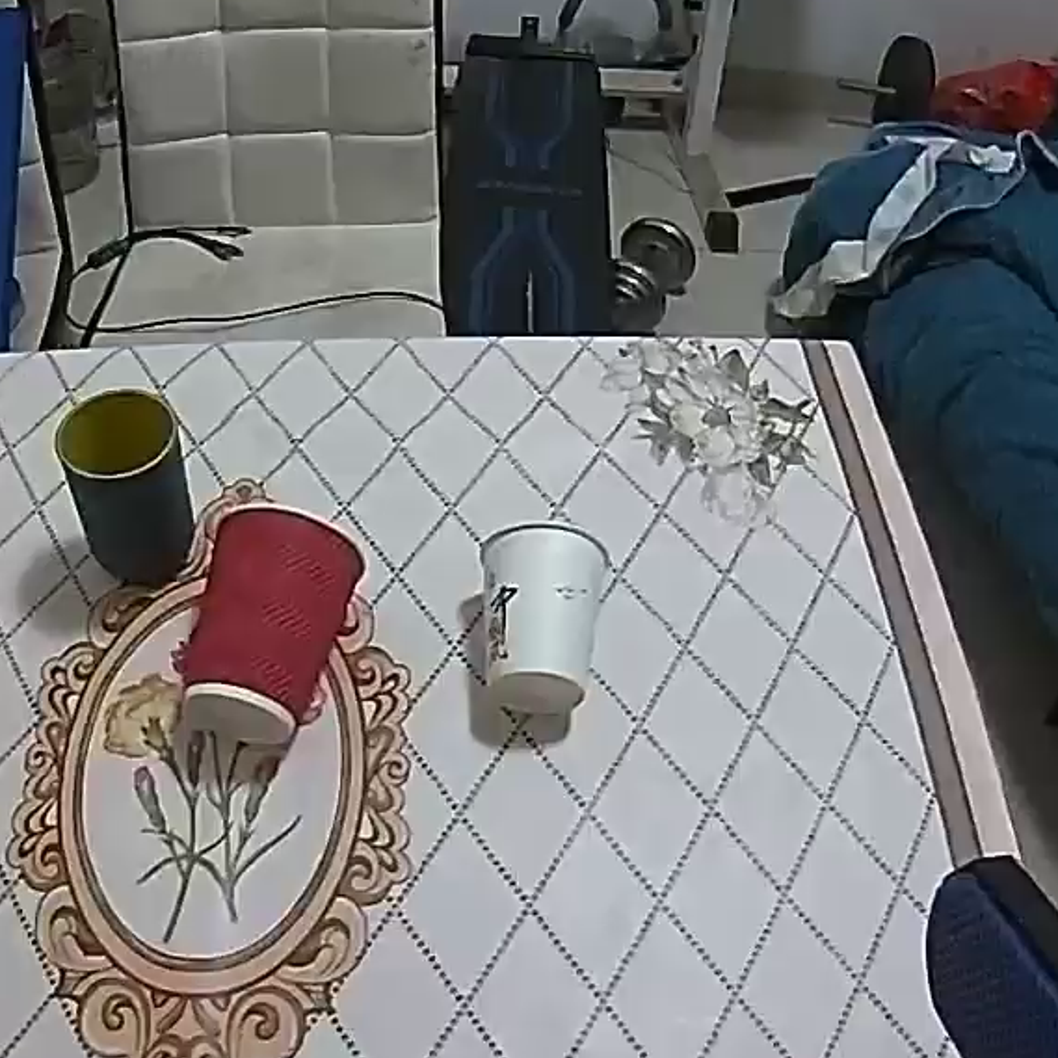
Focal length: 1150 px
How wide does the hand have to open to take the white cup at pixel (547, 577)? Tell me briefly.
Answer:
Best guess: 0.060 m.
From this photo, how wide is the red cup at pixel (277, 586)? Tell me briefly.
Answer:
Roughly 0.072 m.
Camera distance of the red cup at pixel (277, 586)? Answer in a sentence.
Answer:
The depth is 0.590 m.
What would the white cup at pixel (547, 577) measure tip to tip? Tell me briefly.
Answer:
0.103 m, roughly.
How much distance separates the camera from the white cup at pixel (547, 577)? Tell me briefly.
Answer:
0.607 m.
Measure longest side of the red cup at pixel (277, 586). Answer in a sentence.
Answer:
It measures roughly 0.124 m.
